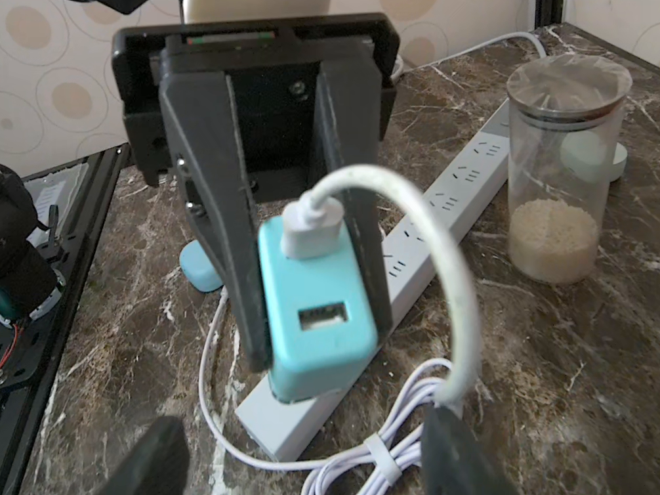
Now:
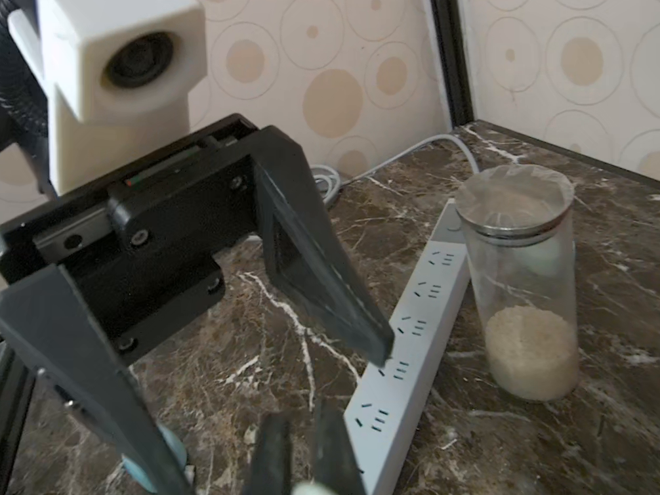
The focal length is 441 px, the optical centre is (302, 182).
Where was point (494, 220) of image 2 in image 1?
[541, 101]
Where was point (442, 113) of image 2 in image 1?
[527, 11]
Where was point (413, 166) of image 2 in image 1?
[482, 61]
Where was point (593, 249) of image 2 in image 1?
[646, 164]
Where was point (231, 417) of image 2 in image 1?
hidden
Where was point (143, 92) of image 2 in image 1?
moved
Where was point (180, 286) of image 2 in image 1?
moved
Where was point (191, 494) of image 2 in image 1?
moved
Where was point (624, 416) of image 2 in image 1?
[624, 307]
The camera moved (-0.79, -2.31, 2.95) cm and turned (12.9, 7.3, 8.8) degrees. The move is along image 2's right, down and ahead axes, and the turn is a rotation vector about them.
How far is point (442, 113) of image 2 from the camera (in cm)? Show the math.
Match in image 1: (527, 11)
Lens distortion: small, but non-square pixels can throw off triangulation
Estimated depth ≈ 79.3 cm
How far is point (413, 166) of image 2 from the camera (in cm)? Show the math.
Match in image 1: (482, 61)
Lens distortion: small, but non-square pixels can throw off triangulation
Estimated depth ≈ 66.3 cm
